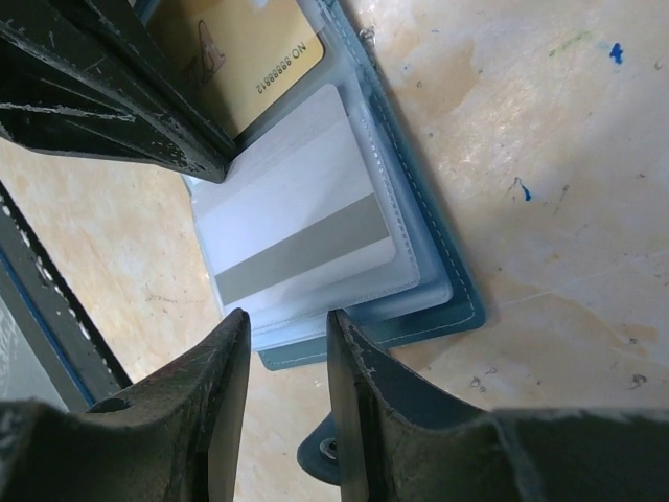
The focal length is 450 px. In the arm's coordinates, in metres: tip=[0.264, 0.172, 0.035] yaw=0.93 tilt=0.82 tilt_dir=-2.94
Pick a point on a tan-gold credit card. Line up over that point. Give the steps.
Tan-gold credit card: at (243, 47)
Going straight down, the gripper lands at: (300, 309)
Offset right in the image ~ -0.032 m
Offset up in the image ~ 0.082 m
Image right, in the arm's axes = (cos(yaw), sin(yaw)) = (cos(0.93), sin(0.93)) = (0.598, 0.802)
Image up, in the arm's axes = (-sin(yaw), cos(yaw)) = (-0.802, 0.598)
Move = offset right * image right + offset up * image up = -0.032 * (0.598, 0.802) + 0.082 * (-0.802, 0.598) = (-0.085, 0.023) m
Target = tip + move = (0.264, 0.172) + (-0.085, 0.023) = (0.179, 0.195) m
Distance to move = sqrt((-0.085)**2 + 0.023**2) = 0.088 m
Lined up before the move (within 0.02 m)? 0.088 >= 0.02, so no
